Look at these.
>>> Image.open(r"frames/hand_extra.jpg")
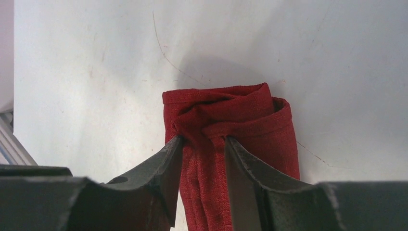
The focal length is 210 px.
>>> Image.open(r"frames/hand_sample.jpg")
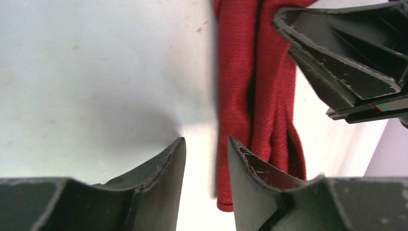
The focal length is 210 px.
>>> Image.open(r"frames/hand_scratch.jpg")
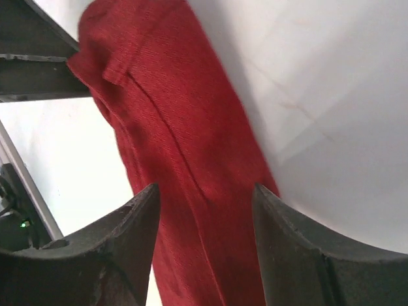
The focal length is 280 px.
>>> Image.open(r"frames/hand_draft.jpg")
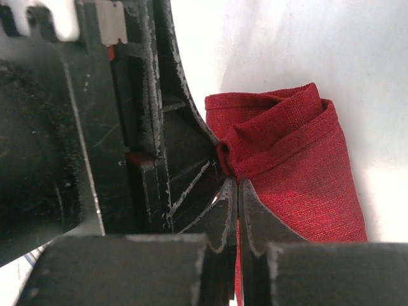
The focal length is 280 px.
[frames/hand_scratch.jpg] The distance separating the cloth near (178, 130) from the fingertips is 3.6 cm.
